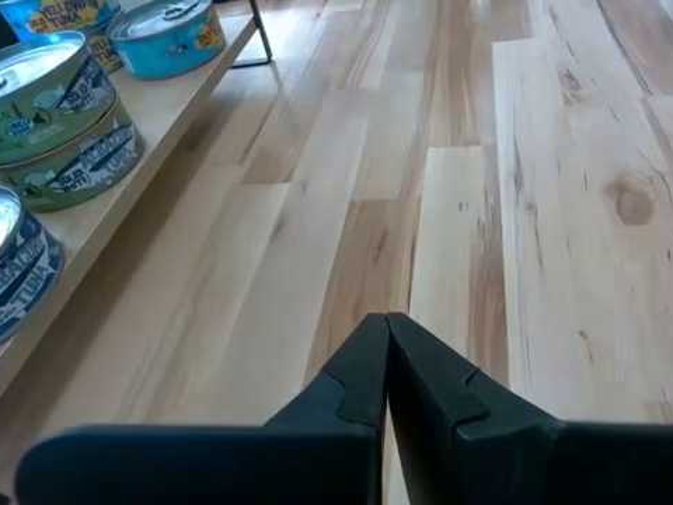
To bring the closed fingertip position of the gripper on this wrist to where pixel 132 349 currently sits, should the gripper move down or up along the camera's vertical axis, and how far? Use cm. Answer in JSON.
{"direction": "down", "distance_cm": 3.0}

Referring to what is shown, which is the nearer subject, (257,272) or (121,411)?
(121,411)

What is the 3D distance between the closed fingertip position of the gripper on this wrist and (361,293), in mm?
119

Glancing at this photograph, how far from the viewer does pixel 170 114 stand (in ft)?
1.015

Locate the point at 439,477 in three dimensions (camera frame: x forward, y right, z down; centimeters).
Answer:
(6.5, 1.5, 3.3)

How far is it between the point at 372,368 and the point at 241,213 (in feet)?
0.758

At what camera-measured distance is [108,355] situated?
0.237 metres

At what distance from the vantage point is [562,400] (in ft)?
0.562

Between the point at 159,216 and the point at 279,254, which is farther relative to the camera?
the point at 159,216

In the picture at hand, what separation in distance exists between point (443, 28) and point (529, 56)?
9.7 centimetres

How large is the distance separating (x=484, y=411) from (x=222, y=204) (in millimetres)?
266

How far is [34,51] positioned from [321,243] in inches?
7.45

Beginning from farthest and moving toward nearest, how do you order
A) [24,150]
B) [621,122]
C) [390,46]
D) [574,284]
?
[390,46] → [621,122] → [24,150] → [574,284]

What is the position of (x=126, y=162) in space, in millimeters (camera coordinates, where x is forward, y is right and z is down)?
(265, -121, -52)

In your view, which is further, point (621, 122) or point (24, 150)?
point (621, 122)

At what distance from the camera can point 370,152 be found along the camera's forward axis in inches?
12.08

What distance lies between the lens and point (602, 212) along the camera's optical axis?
0.228 meters

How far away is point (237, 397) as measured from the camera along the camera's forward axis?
0.204m

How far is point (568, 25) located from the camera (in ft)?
1.199

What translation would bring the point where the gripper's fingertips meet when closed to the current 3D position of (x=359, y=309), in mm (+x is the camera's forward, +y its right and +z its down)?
(112, -2, 8)

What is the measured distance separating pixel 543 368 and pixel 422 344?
121 millimetres

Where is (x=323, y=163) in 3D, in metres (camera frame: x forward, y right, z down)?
(0.310, -0.009, -0.060)

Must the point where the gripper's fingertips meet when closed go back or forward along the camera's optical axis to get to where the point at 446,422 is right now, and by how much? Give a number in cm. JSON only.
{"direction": "back", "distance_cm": 4.8}

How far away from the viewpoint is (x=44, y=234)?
0.704ft

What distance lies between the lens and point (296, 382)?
20.3 centimetres

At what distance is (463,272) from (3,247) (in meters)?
0.203

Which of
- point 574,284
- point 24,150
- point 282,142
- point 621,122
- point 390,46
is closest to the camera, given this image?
point 574,284
